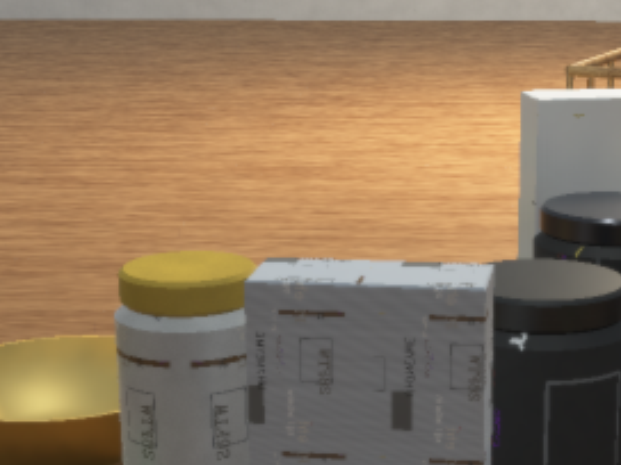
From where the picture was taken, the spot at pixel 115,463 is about 0.793 m away.
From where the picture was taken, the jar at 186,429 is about 0.609 m away.
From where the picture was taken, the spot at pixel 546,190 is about 0.876 m away.
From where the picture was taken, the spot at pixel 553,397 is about 0.603 m away.
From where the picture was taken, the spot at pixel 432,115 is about 2.079 m away.
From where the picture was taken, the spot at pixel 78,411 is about 0.866 m away.
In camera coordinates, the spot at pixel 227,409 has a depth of 0.611 m.
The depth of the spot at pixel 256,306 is 0.520 m.
